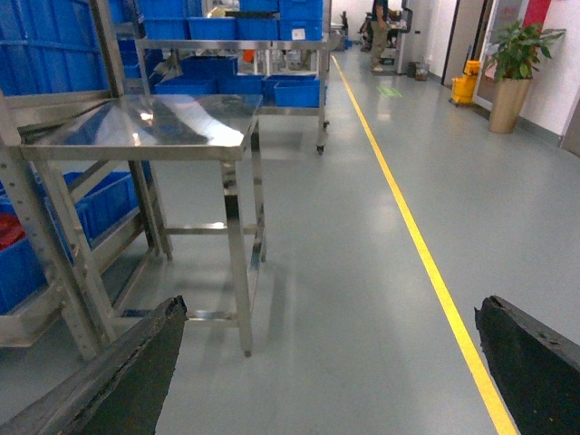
(1) Can you tell if point 72,212 is closer to the camera than point 57,60? Answer yes or no.
Solution: yes
(2) Using depth, how far is point 57,60 from point 72,264, in mm?
Solution: 658 mm
(3) So how far away from us is point 77,231 in this picture, in mm?
Solution: 1032 mm
(4) Is point 250,284 farther from the camera than point 437,284, or is it the other way around?
Solution: point 437,284
(5) Find which of point 434,262 and point 72,264 lies farther from the camera.
Solution: point 434,262
(6) How far is point 250,284 from point 434,262, in mm?
Solution: 963 mm
(7) Judging from the image, how far is point 72,212 from point 77,231, in mm?
Solution: 61 mm
